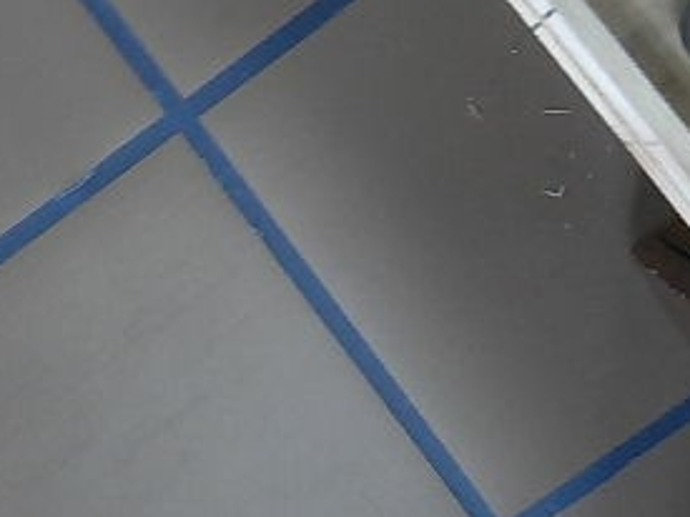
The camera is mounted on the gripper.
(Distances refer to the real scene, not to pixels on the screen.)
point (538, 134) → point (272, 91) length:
12 cm
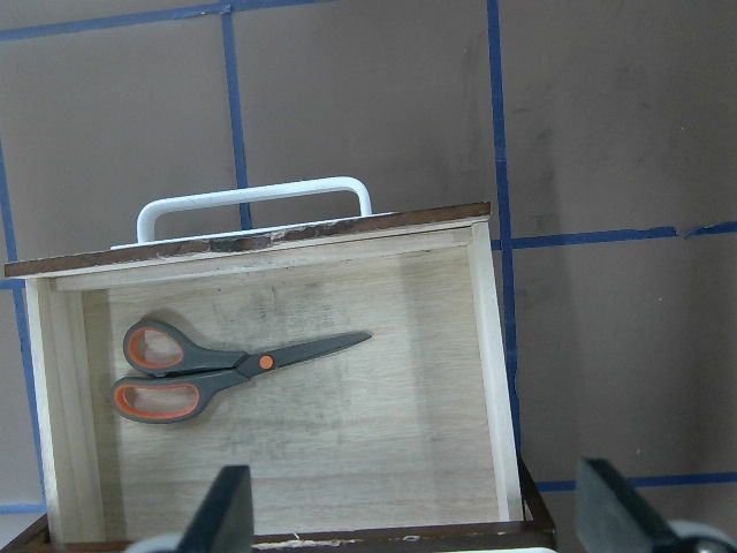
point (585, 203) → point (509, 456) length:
26 cm
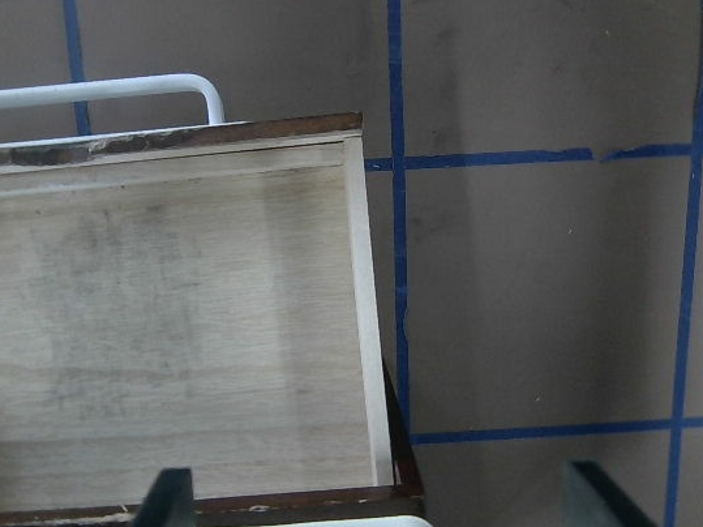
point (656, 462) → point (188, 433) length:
41 cm
